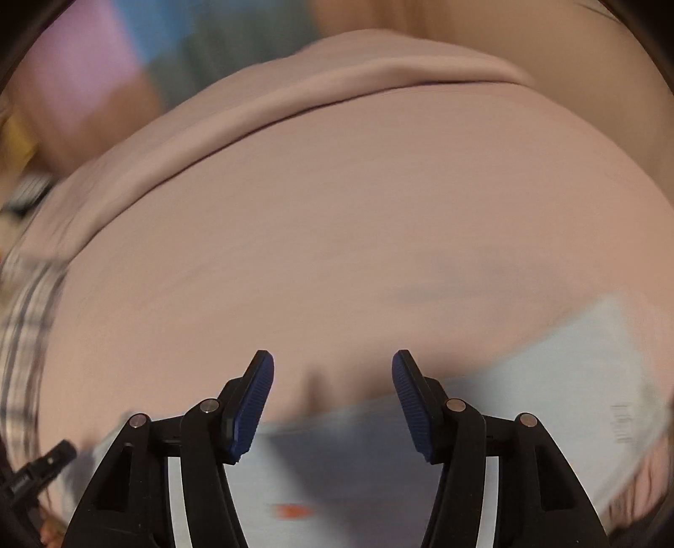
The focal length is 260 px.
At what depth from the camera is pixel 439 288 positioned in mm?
174

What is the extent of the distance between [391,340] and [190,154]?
0.545 metres

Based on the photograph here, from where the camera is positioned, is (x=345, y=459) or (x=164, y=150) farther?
(x=164, y=150)

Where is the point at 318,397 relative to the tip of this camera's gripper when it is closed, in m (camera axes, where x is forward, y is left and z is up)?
(0.028, 0.012, -0.028)

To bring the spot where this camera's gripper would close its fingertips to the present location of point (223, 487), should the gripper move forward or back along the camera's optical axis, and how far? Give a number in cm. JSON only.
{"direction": "back", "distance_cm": 8.4}

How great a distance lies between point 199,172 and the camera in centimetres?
40.1

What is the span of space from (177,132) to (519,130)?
2.187ft

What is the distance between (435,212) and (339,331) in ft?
0.440

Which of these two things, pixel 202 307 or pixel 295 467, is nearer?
pixel 295 467

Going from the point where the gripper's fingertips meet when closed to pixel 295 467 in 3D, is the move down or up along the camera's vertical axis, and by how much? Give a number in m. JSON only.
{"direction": "down", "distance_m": 0.070}

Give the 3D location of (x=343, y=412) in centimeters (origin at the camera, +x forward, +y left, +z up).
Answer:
(14.8, -0.5, -7.1)

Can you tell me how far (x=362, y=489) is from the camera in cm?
12.0

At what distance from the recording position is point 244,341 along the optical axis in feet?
0.634

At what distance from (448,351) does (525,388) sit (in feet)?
0.192

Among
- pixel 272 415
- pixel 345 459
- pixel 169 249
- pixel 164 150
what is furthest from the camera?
pixel 164 150

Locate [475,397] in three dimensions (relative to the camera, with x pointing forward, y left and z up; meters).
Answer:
(0.131, -0.082, -0.061)

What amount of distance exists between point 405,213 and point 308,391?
0.546ft

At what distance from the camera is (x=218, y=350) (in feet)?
0.639

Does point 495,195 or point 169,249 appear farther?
point 169,249

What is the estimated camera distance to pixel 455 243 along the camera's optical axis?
190 millimetres

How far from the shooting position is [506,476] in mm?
52

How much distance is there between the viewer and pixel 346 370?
162 millimetres

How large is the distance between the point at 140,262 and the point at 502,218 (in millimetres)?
453

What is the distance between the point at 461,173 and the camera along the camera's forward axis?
0.231m

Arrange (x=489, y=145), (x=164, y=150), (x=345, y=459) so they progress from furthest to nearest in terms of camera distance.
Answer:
(x=164, y=150) → (x=489, y=145) → (x=345, y=459)

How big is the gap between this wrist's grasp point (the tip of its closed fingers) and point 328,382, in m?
0.038

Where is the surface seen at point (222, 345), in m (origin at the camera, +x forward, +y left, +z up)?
(0.197, 0.092, -0.041)
